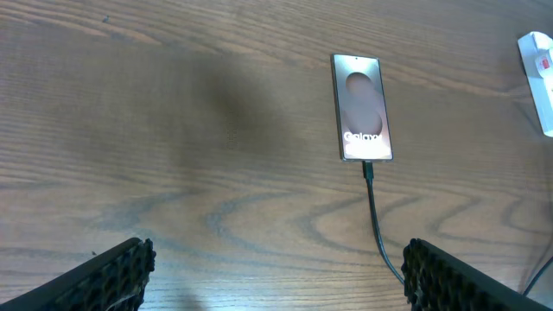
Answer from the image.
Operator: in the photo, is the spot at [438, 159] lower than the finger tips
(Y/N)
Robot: N
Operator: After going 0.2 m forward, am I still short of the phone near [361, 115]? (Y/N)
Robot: Y
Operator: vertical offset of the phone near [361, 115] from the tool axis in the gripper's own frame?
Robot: 0.053 m down
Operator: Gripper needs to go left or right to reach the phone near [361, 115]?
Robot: right
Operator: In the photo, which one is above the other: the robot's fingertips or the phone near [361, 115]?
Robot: the phone near [361, 115]
